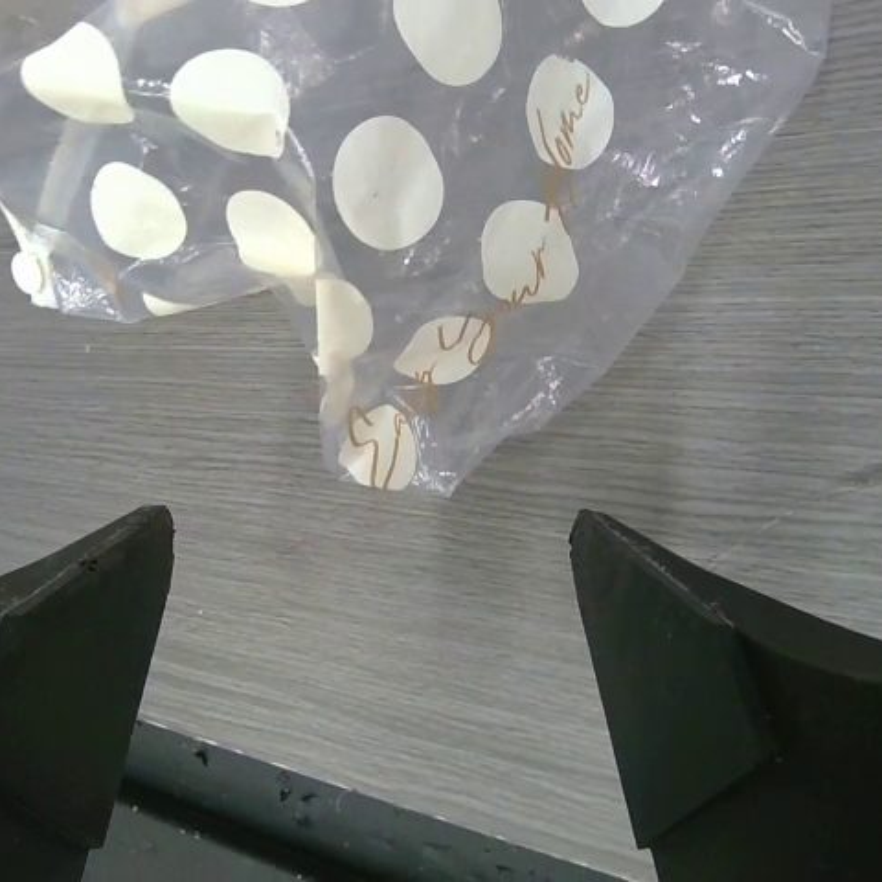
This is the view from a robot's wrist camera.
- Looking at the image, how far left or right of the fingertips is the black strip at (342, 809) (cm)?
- Left: 1.4 centimetres
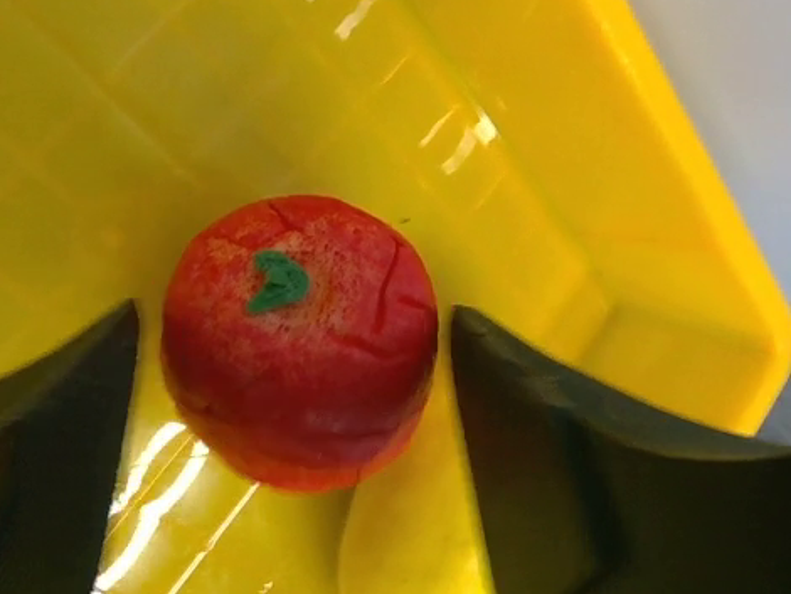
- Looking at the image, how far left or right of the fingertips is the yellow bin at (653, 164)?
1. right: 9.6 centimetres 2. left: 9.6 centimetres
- 1
